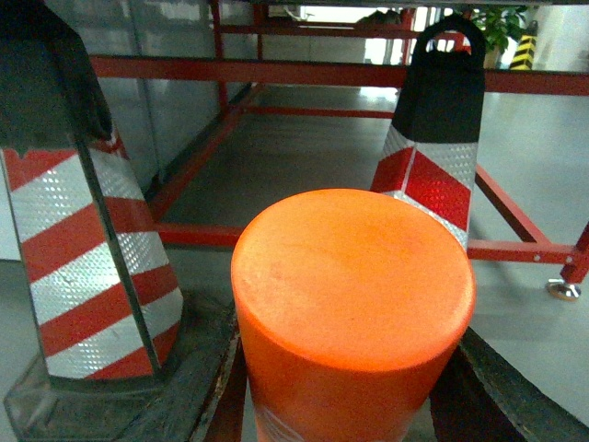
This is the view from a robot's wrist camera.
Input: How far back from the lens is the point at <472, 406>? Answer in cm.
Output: 6.9
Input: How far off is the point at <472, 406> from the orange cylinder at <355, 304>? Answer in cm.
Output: 3.3
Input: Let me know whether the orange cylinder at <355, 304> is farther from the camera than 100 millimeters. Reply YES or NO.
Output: NO.
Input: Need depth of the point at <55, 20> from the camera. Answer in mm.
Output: 449
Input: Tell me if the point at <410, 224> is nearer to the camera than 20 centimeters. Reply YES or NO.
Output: YES.
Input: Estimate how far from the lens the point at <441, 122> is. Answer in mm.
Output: 507
